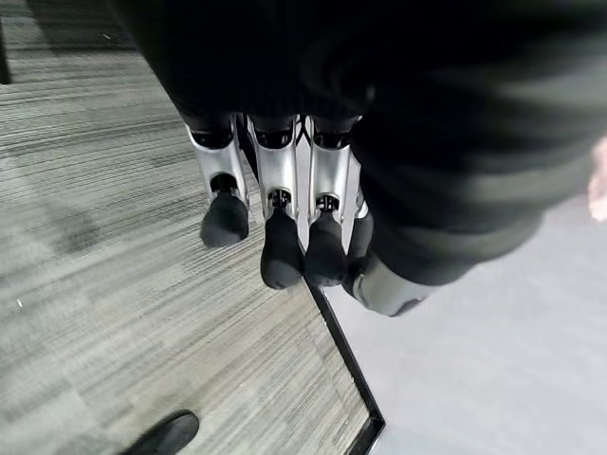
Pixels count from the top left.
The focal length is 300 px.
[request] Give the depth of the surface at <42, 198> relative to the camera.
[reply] 45.2 centimeters
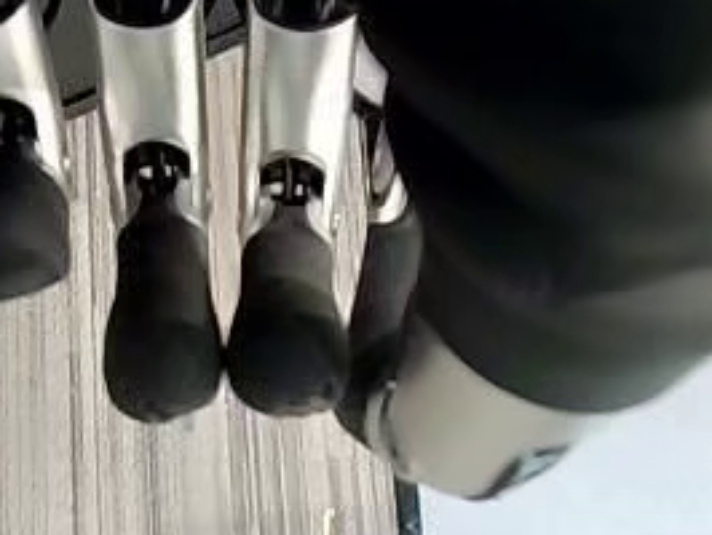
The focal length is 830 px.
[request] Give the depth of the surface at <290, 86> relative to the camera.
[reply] 12.9 centimeters
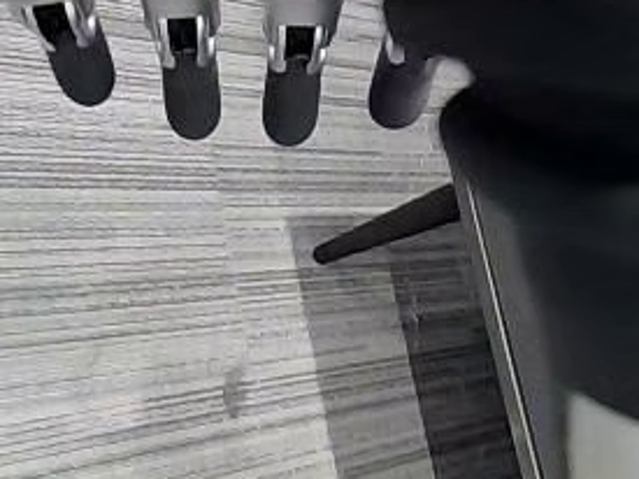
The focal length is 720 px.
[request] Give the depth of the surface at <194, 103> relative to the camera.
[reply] 18.1 centimeters
